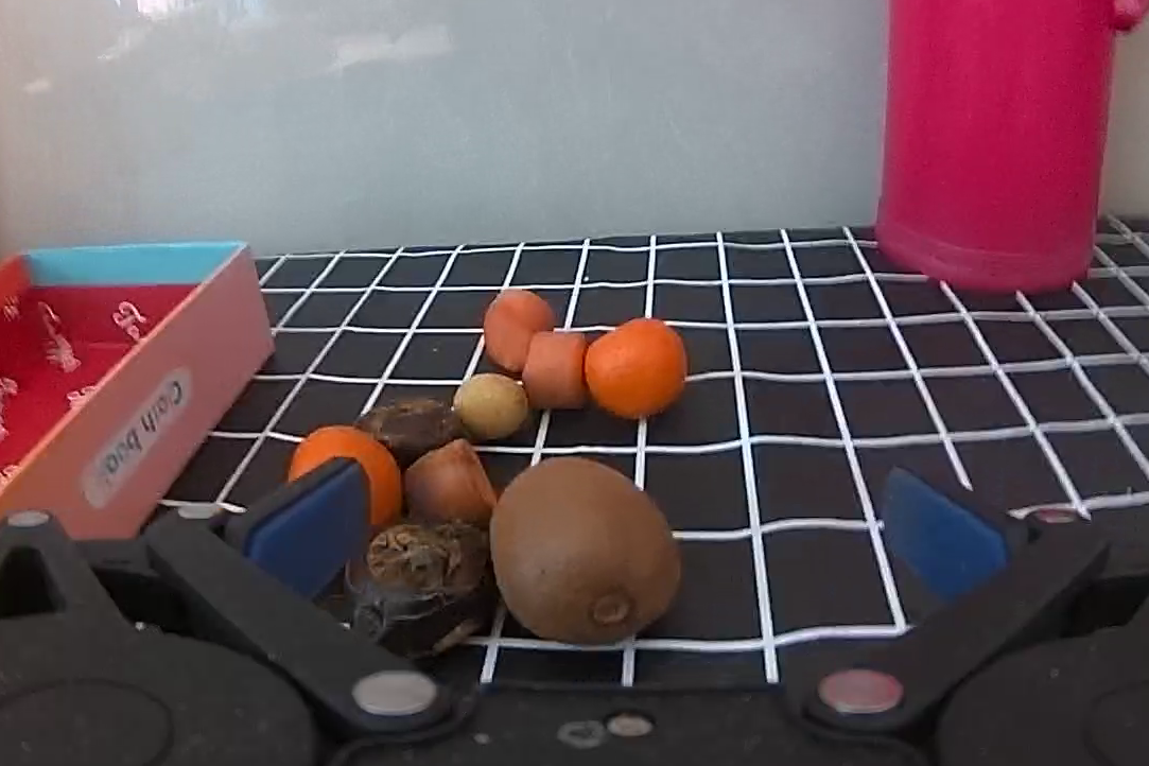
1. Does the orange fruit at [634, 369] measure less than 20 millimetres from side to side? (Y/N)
N
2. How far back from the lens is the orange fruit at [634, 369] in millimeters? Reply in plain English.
That's 293 millimetres.
